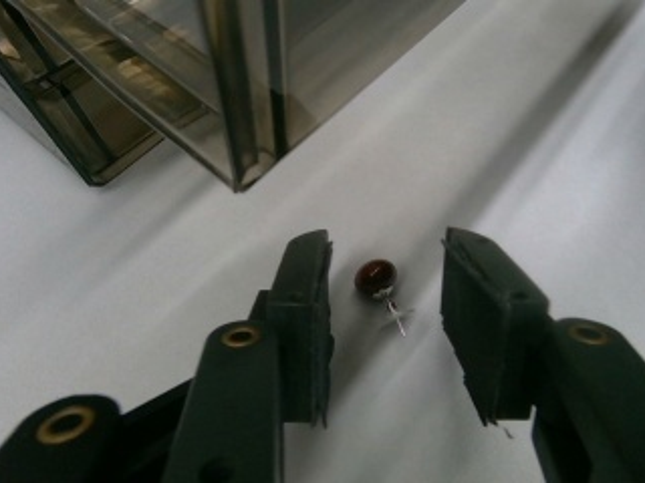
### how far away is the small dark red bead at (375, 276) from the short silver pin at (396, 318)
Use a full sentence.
The Euclidean distance from the short silver pin at (396, 318) to the small dark red bead at (375, 276) measures 0.5 in.

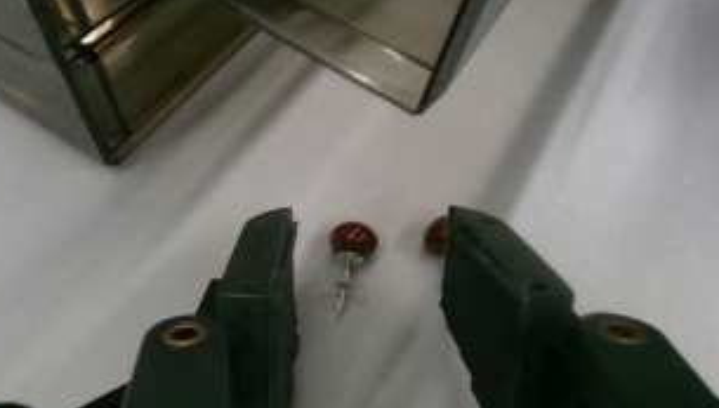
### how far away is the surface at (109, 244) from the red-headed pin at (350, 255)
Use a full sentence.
The Euclidean distance from the red-headed pin at (350, 255) to the surface at (109, 244) measures 2.3 in.

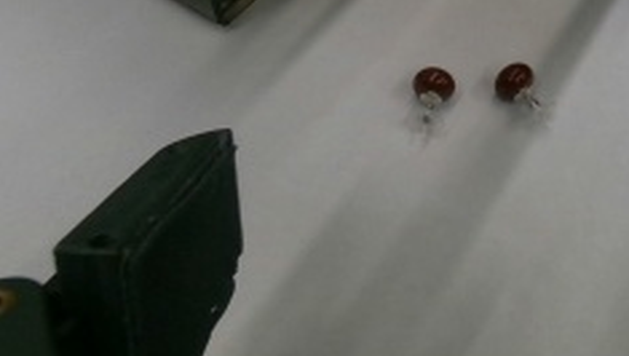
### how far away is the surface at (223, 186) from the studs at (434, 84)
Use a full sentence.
The Euclidean distance from the studs at (434, 84) to the surface at (223, 186) measures 3.3 in.

